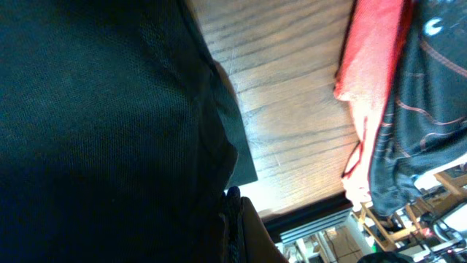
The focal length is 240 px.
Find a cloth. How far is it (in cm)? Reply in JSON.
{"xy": [380, 24], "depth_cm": 11.6}
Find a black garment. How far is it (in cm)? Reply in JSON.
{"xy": [119, 154], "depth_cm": 10.9}
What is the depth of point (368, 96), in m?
0.150
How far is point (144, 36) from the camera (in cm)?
9.6
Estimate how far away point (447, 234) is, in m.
1.316
